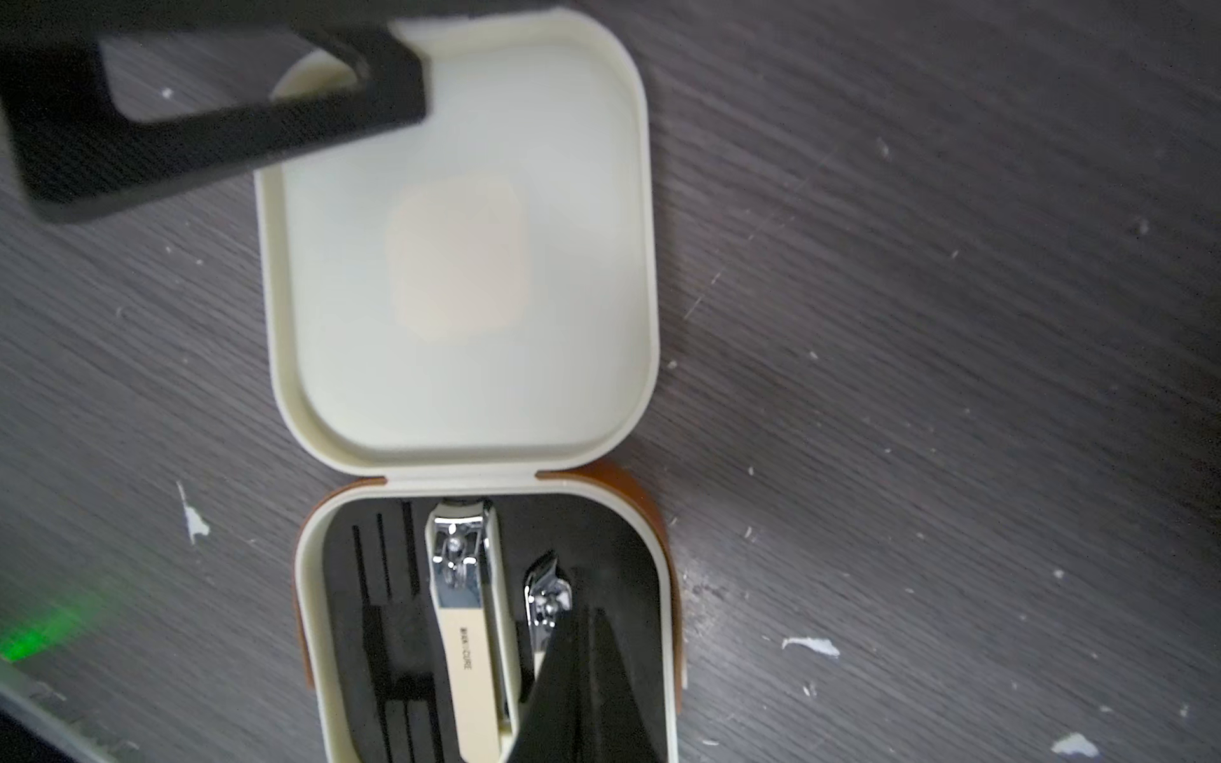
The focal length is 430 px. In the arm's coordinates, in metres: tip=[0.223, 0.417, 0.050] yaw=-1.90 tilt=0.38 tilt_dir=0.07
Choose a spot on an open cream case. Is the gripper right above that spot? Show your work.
Open cream case: at (568, 198)
Spot straight below the gripper: (614, 560)
Gap right in the image ≈ -0.013 m
Gap up in the image ≈ 0.093 m
Image right, in the arm's axes = (cos(yaw), sin(yaw)) = (cos(-1.90), sin(-1.90)) = (-0.323, -0.946)
Image up, in the arm's axes = (-sin(yaw), cos(yaw)) = (0.946, -0.323)
Move = gap right * image right + gap up * image up = -0.013 * (-0.323, -0.946) + 0.093 * (0.946, -0.323) = (0.092, -0.018) m
Goal = tip + move = (0.223, 0.417) + (0.092, -0.018) = (0.315, 0.399) m
Length of the move = sqrt(0.092^2 + (-0.018)^2) = 0.094 m
Lined up (within 0.02 m)? 0.094 >= 0.02, so no
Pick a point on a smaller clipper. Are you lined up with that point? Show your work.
Smaller clipper: at (545, 595)
Spot straight below the gripper: (614, 560)
Gap right in the image ≈ -0.020 m
Gap up in the image ≈ -0.011 m
Image right, in the arm's axes = (cos(yaw), sin(yaw)) = (cos(-1.90), sin(-1.90)) = (-0.323, -0.946)
Image up, in the arm's axes = (-sin(yaw), cos(yaw)) = (0.946, -0.323)
Move = gap right * image right + gap up * image up = -0.020 * (-0.323, -0.946) + (-0.011) * (0.946, -0.323) = (-0.004, 0.022) m
Goal = tip + move = (0.223, 0.417) + (-0.004, 0.022) = (0.219, 0.439) m
Length of the move = sqrt((-0.004)^2 + 0.022^2) = 0.022 m
Lined up (within 0.02 m)? 0.022 >= 0.02, so no
